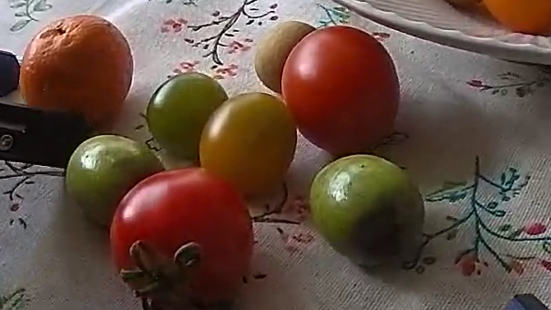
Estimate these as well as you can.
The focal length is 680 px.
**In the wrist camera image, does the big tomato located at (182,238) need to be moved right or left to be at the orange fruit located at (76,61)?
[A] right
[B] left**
[B] left

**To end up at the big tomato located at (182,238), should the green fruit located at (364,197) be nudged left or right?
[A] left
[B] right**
[A] left

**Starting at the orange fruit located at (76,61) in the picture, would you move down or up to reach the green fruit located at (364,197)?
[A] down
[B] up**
[A] down

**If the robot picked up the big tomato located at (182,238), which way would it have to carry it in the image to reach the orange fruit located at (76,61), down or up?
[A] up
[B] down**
[A] up

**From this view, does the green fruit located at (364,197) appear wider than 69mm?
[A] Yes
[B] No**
[B] No

